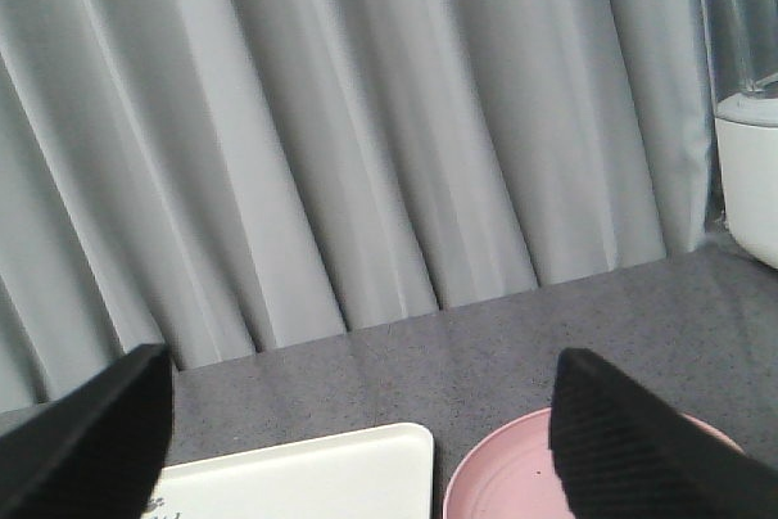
(1) to reach the cream-white rectangular tray do the jaws go right? Write 1 for yes and 0 for no.
Solution: 0
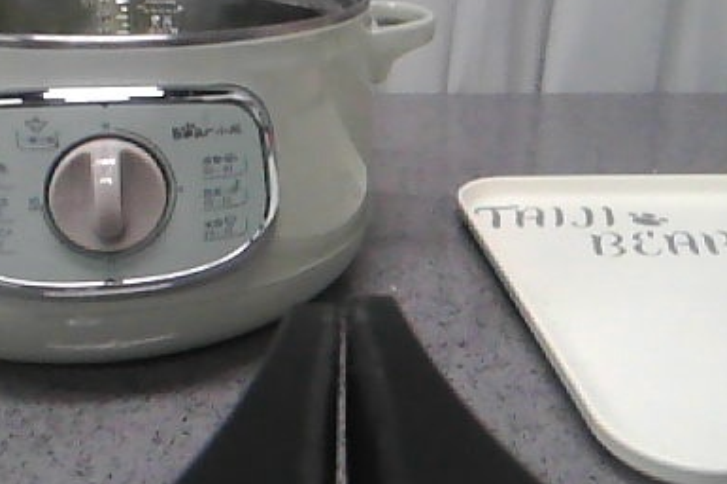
(2) to reach the round dial do the jaws go right? Write 1 for yes and 0 for no.
Solution: 0
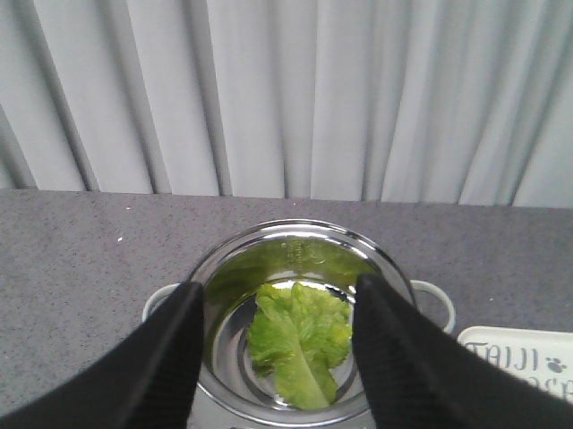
(3) to reach the leaf do the jaws go right? Write 1 for yes and 0 for no.
Solution: 1
